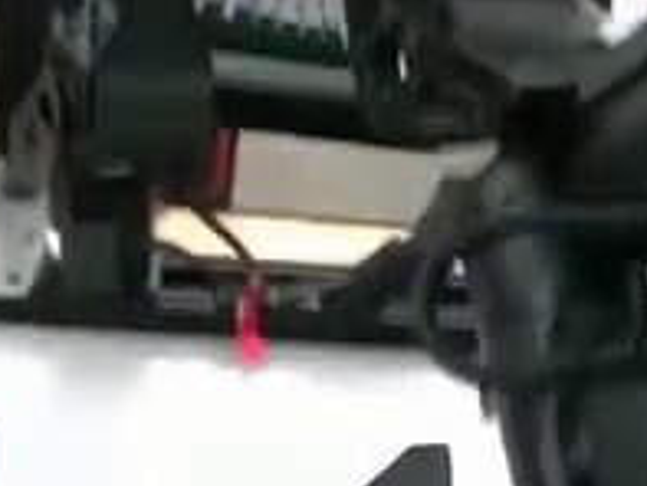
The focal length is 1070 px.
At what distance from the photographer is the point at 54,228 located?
60.1 centimetres

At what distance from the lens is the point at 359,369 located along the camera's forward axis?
59.2 cm

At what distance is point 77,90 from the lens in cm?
55.0

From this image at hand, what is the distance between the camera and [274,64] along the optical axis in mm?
893

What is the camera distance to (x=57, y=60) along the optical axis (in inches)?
22.27

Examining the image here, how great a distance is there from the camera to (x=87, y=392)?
54.3 centimetres

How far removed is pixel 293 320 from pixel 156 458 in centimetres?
13.8

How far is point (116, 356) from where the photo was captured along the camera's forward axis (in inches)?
22.66

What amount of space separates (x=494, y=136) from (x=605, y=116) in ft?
0.126

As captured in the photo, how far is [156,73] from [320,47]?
1.256 ft

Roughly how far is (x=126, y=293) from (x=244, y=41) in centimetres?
35.8

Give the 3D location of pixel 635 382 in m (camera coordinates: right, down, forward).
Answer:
(0.087, 0.039, 0.285)

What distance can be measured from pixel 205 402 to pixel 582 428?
0.288 metres

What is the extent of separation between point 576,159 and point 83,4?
1.069ft

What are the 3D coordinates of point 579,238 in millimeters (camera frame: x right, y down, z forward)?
(74, -1, 299)

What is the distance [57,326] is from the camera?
596 millimetres

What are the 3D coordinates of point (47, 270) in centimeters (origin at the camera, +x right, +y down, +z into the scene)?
(-14.9, 1.6, 61.0)

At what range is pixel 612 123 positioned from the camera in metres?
0.287
